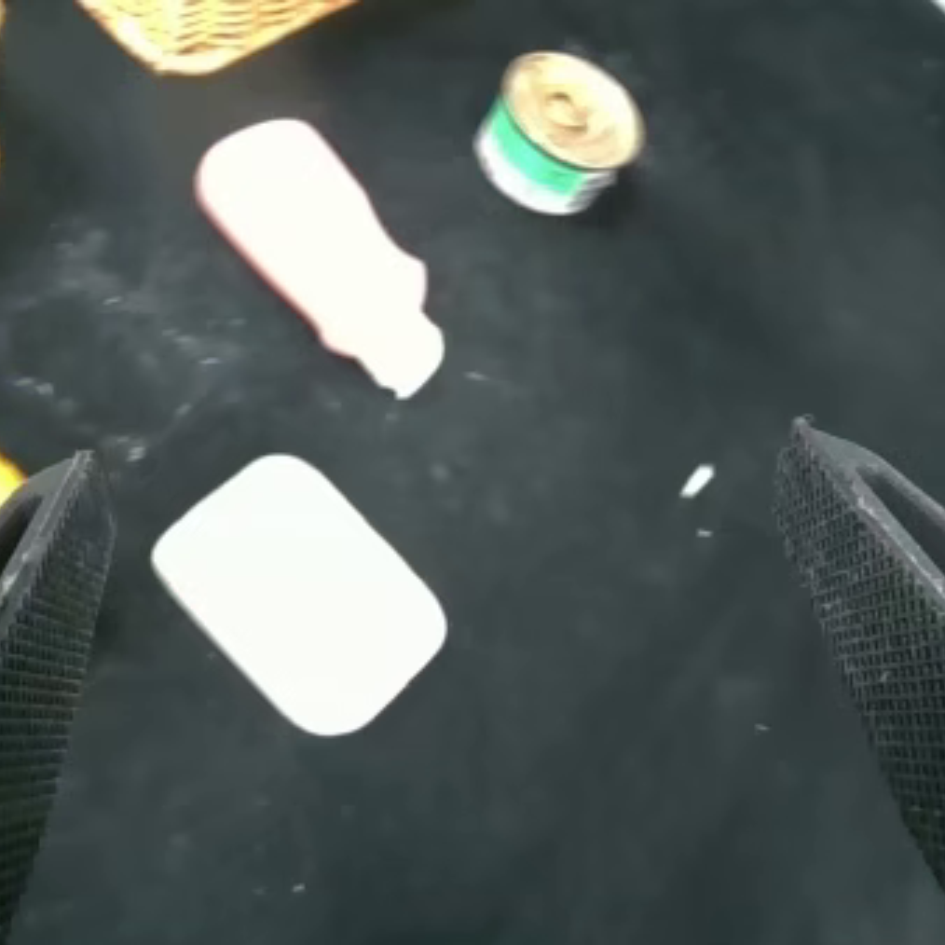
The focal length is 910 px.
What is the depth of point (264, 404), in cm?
33.0
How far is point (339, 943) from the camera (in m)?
0.266
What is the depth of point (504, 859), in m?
0.293
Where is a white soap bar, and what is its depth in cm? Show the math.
Pixel: (314, 605)
Edges: (209, 495), (395, 693)
Size in the image = √((395 - 209)² + (693 - 495)²) = 272 px
Real size ≈ 8.8 cm
Depth = focal length × real size / size in the image = 910 × 8.8 / 272 = 29.4 cm
